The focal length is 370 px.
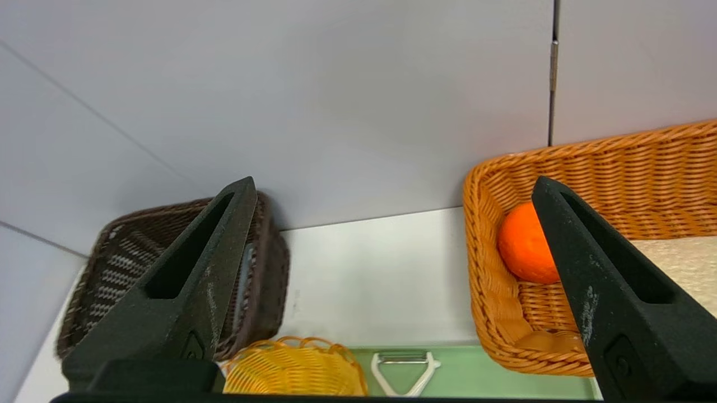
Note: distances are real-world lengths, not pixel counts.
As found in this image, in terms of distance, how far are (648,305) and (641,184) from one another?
13.49 inches

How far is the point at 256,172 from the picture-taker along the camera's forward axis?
1.403 feet

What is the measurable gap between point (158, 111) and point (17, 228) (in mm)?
493

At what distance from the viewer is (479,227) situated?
33.4 centimetres

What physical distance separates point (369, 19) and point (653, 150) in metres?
0.276

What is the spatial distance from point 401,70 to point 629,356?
256mm

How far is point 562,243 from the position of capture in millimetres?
106

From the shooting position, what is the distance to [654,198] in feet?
1.150

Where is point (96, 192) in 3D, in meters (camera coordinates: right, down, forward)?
(-0.367, -0.019, 0.502)

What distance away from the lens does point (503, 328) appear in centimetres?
29.8

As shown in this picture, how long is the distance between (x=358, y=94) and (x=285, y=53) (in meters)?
0.069

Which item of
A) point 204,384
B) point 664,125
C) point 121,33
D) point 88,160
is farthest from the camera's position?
point 88,160

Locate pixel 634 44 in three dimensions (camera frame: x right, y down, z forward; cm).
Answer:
(19.2, -11.3, 25.4)

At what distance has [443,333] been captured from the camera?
0.388 metres

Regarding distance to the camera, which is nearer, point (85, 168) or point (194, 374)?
point (194, 374)

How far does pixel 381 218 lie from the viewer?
494mm

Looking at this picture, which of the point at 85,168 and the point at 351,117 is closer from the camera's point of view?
the point at 351,117

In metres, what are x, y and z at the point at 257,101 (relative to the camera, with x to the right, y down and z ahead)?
(-0.094, -0.095, 0.331)

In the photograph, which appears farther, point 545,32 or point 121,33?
point 121,33

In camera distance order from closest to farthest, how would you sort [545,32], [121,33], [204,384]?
[204,384], [545,32], [121,33]

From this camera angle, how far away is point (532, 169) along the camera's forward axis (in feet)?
1.180

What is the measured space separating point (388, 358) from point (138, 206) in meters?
0.412

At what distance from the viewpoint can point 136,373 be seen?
0.201 ft
